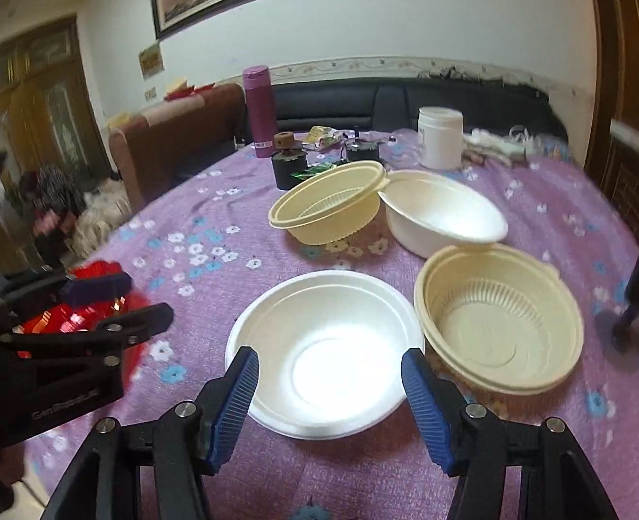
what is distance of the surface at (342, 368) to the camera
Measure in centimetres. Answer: 21.0
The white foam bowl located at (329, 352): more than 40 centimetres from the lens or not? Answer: No
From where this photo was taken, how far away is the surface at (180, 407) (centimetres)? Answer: 7.5
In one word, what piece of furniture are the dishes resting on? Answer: Table
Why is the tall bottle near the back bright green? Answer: It isn't green; it's purple.
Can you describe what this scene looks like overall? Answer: Several empty white and cream bowls sit on a table covered with a flowered purple cloth, with black gripper jaws in the foreground. Behind them are a tall purple bottle, a white container and some small clutter. Dark leather-like seating and a wooden door can be seen further back in the room.
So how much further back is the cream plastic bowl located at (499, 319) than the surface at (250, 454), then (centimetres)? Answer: 6.0
